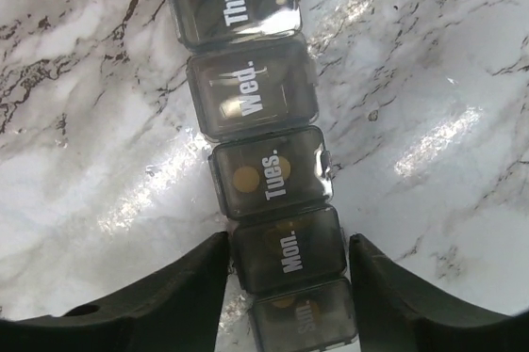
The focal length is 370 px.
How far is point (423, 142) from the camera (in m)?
0.150
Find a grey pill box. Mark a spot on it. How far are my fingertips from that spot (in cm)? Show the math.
Where the fingertips would meet: pixel (288, 243), depth ~ 14.9 cm
Grey pill box: pixel (223, 6), depth ~ 11.3 cm
Forward = object depth - fingertip depth = 11.3 - 14.9 = -3.6 cm
Right of the fingertips ~ -1.9 cm
Down from the fingertips ~ -7.8 cm
Distance = sqrt(forward**2 + right**2 + down**2) = sqrt((-3.6)**2 + (-1.9)**2 + (-7.8)**2) = 8.8 cm
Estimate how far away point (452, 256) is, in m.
0.161
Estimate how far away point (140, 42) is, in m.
0.136
